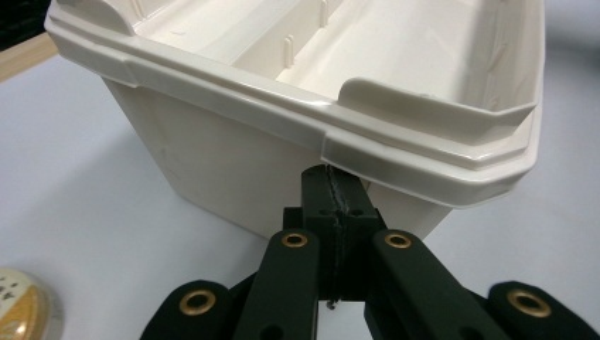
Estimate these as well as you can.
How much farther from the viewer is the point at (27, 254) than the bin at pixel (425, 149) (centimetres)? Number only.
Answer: 10.9
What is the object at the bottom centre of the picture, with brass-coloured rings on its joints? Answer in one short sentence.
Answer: It is the robot's black gripper.
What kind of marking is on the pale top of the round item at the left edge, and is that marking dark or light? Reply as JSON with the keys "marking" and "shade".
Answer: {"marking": "small specks", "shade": "dark"}
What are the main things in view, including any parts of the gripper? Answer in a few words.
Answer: White plastic bin, black gripper, pale tabletop, round yellow-and-white item
